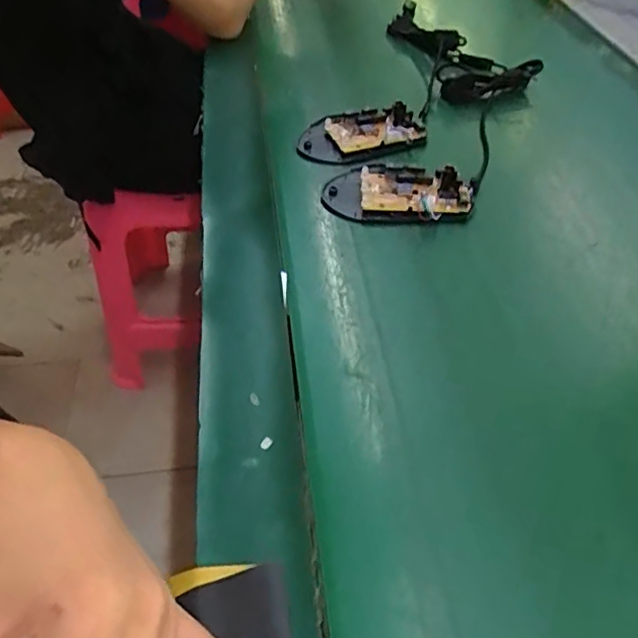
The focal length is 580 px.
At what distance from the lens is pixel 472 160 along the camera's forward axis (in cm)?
50.3

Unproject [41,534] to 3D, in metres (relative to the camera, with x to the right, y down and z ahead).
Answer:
(-0.097, 0.075, 0.203)

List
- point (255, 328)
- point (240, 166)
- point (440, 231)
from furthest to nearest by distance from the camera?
point (240, 166) → point (440, 231) → point (255, 328)

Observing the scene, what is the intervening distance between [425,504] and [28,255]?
136.0cm

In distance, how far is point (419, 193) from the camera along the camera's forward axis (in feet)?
1.399

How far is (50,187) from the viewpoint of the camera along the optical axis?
5.844 feet

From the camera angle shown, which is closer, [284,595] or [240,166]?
[284,595]

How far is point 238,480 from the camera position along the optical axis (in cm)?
28.1

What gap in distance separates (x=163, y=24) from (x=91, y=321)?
68.9cm

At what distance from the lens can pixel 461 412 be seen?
56.9cm

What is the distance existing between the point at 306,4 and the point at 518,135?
1.508 feet

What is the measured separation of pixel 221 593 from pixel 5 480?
3.87 inches

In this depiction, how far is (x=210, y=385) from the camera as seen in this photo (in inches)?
12.59

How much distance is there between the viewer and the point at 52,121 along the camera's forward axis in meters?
0.939

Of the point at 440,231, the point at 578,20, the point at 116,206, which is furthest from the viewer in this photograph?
the point at 116,206

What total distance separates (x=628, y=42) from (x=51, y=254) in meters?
1.422

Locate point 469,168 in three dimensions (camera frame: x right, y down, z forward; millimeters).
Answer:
(131, -131, 508)

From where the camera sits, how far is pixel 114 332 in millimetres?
1109

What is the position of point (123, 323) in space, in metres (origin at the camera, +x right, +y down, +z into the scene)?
(-0.372, 0.008, 1.102)

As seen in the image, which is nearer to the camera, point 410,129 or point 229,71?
point 410,129

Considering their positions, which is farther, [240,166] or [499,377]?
[499,377]

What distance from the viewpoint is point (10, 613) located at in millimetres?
188

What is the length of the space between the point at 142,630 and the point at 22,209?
1837 millimetres
